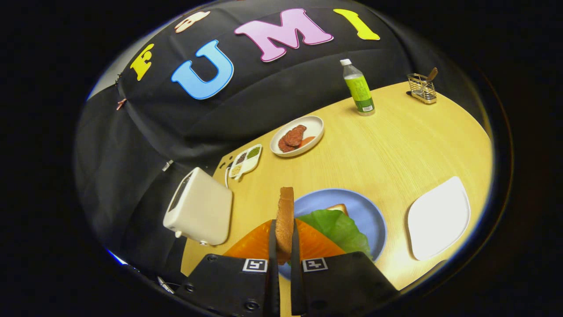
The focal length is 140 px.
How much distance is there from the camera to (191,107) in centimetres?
59.6

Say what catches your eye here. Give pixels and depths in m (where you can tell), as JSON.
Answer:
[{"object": "white tray", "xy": [439, 218]}, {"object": "green-labelled bottle", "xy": [360, 90], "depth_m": 0.319}, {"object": "blue plate", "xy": [367, 211], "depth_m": 0.195}, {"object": "green lettuce leaf", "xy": [341, 226]}, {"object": "wire holder", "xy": [422, 88]}, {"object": "white toaster", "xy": [199, 213], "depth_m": 0.286}]

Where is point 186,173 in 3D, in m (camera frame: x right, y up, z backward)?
(-0.728, -0.077, -0.881)

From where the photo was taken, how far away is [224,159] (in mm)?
786

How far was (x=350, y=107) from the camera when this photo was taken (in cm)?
47.5

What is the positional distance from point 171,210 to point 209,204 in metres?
0.11

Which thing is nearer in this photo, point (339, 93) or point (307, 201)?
point (307, 201)

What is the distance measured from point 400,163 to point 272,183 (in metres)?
0.32

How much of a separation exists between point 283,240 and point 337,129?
406mm

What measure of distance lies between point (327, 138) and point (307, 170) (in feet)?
0.46

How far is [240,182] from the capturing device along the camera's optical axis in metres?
0.49

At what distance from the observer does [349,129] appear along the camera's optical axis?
388 mm

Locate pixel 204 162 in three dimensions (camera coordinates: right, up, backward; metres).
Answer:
(-0.571, 0.015, -0.900)

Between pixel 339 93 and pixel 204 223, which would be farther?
pixel 339 93

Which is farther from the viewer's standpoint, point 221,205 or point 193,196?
point 221,205

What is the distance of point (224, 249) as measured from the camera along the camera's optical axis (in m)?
0.29

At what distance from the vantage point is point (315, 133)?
0.46m

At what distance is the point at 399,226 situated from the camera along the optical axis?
5.94 inches
